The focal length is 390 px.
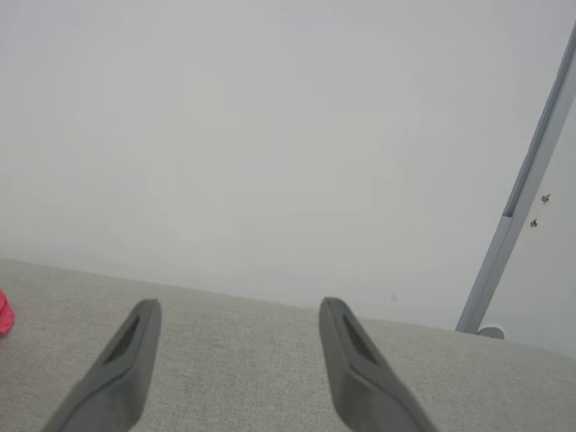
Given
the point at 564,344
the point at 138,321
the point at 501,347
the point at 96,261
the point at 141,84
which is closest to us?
the point at 138,321

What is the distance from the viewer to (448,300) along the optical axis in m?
0.603

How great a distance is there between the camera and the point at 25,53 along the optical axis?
1.651 ft

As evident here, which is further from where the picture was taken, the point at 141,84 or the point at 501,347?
the point at 141,84

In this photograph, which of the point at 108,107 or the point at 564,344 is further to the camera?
the point at 564,344

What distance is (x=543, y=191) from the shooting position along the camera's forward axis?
0.617m

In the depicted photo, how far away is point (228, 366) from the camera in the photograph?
11.67 inches

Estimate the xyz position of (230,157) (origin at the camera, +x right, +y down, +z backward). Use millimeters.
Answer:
(-79, -79, -543)

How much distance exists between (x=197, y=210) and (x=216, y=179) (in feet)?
0.176

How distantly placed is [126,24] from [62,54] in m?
0.096

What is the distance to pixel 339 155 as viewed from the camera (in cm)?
54.3

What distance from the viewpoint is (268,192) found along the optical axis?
55.7cm

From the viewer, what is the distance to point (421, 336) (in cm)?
41.4

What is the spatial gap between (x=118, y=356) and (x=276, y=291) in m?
0.526

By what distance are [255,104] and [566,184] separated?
0.454 m

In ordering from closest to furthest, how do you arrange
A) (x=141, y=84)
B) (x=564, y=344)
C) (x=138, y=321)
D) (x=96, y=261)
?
(x=138, y=321)
(x=141, y=84)
(x=96, y=261)
(x=564, y=344)

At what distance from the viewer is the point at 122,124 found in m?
0.529

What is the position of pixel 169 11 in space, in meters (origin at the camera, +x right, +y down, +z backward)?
(-0.144, -0.246, -0.494)

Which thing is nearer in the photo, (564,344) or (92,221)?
(92,221)

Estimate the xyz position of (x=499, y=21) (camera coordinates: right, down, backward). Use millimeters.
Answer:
(234, -214, -500)

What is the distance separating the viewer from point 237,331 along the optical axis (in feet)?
1.156

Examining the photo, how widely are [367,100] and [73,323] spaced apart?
0.422 meters

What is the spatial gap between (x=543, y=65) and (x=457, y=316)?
0.338 m
